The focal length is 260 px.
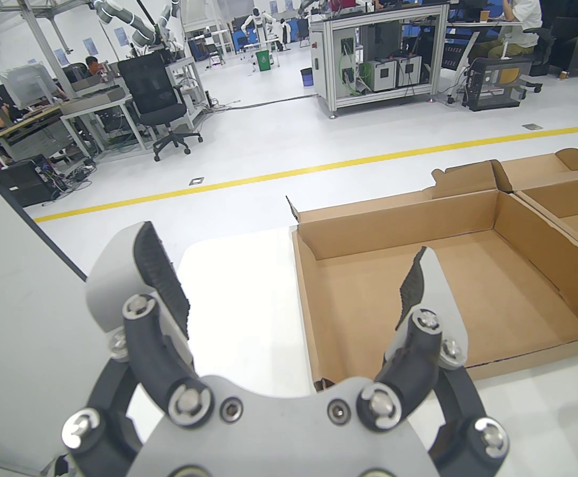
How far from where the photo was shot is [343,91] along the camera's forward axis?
2845 millimetres

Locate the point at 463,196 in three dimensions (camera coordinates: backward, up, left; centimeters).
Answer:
(-37.3, 6.3, -26.1)

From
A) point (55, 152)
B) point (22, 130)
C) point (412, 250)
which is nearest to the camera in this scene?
point (412, 250)

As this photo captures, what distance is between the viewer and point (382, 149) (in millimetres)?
2170

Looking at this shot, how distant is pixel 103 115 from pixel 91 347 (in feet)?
13.49

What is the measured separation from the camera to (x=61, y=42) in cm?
331.9

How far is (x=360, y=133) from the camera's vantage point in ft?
8.04

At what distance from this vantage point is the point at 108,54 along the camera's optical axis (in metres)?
3.79

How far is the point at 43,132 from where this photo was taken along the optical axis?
284.4 centimetres

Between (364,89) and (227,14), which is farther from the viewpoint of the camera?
(227,14)

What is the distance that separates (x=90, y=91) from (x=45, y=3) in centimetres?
137.8

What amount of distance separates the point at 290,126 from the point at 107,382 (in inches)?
122.04

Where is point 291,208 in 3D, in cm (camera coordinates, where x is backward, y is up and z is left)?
(-41.8, 4.9, -0.5)

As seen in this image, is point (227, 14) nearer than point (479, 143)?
No

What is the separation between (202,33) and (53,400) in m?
7.32

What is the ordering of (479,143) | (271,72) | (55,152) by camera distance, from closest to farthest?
(479,143) → (55,152) → (271,72)

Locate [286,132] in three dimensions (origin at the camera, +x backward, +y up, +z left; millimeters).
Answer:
(-2786, 1176, 32)

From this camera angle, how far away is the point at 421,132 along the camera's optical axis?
2281 mm

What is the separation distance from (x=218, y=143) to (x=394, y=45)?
242.5cm

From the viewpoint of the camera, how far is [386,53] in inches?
113.46

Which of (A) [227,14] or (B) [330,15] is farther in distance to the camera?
(A) [227,14]

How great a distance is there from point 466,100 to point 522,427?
3.39 m

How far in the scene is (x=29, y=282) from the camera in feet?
1.39
